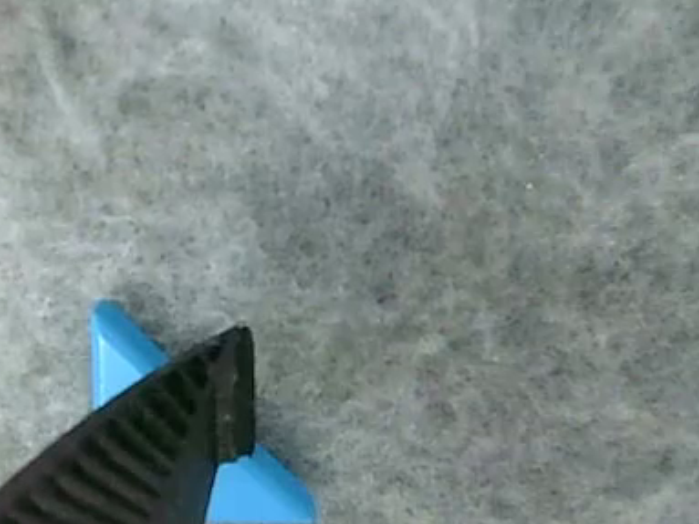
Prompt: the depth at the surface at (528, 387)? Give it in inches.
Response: 5.8 inches

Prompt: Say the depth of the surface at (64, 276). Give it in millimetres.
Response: 134 millimetres

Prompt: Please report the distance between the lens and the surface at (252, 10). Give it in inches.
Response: 5.0 inches

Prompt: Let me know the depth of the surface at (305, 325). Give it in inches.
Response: 5.5 inches

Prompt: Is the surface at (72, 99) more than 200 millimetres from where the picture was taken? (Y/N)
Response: N

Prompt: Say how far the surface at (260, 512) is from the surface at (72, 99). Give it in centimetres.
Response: 7.4 centimetres

